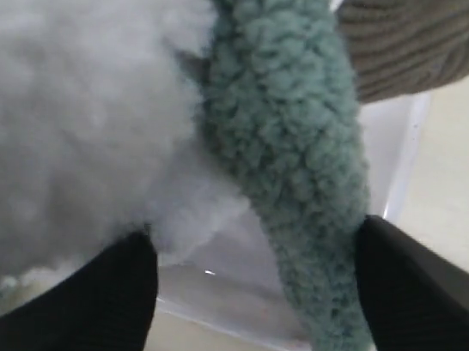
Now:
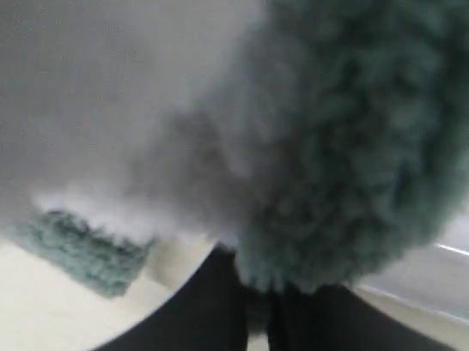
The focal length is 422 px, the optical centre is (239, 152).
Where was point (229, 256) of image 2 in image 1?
on the gripper
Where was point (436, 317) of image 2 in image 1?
[229, 332]
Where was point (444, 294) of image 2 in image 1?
[235, 314]
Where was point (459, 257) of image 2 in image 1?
[246, 284]
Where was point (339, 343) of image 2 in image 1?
on the gripper
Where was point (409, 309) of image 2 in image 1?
[211, 327]
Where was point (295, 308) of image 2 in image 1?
on the gripper
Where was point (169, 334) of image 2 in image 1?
on the gripper
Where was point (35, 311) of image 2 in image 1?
out of view
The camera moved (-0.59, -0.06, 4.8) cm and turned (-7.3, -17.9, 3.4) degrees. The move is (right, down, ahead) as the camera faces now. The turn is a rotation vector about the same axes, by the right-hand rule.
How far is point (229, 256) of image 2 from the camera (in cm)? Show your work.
Same point in image 1: it moves with the camera, so can't triangulate
Estimated depth ≈ 9.2 cm
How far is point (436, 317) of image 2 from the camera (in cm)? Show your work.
Same point in image 1: (229, 332)
Lens distortion: small
With the camera's turn undone = (229, 332) rotated by (7.3, 17.9, -3.4) degrees = (371, 274)
Disparity in x = 371 − 436 = -65 px
Pixels from centre = 371 − 239 = 132 px
Depth = (focal length × move right − pixels from centre × move ahead) ÷ disparity = (422 × (-0.59) − 132 × 4.8) ÷ (-65) = (-248.98 − 633.6) ÷ (-65) = -882.58 ÷ (-65) = 13.6 cm
